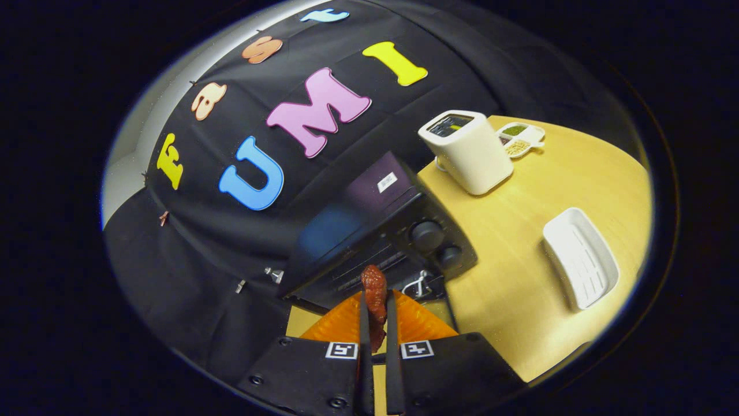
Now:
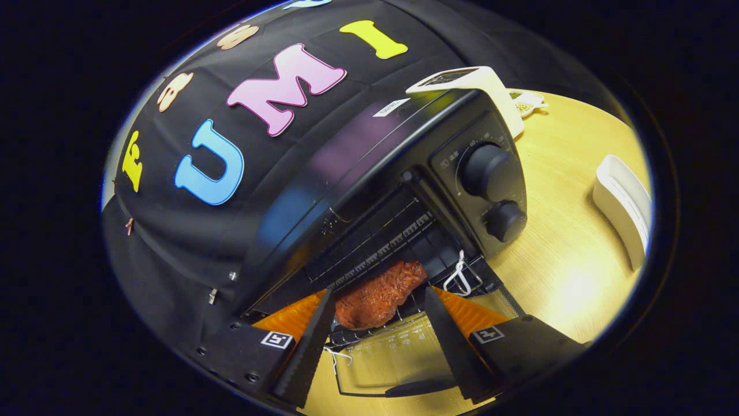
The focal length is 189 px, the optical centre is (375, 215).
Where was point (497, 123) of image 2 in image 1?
[433, 209]
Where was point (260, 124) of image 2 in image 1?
[297, 145]
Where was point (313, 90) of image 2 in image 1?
[342, 118]
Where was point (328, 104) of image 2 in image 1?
[356, 132]
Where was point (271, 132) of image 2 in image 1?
[307, 154]
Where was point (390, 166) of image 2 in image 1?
[372, 233]
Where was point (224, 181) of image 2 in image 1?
[265, 191]
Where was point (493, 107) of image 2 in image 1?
[429, 202]
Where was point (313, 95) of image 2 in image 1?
[342, 123]
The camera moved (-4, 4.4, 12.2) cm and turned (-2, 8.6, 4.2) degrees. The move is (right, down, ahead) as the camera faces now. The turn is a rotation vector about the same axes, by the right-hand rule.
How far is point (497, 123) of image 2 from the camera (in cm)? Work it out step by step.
Same point in image 1: (433, 209)
Lens distortion: too large to triangulate
Depth ≈ 7.8 cm
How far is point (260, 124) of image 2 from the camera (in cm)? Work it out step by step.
Same point in image 1: (297, 145)
Lens distortion: too large to triangulate
Depth ≈ 50.4 cm
